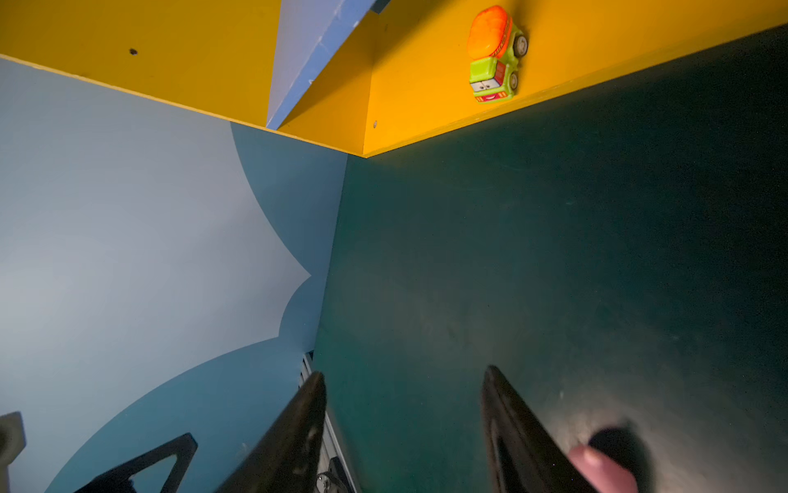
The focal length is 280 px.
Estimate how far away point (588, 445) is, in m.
0.148
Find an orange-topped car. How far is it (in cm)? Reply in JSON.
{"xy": [496, 40], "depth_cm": 18.1}
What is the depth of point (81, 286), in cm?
39.6
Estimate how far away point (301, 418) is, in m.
0.072
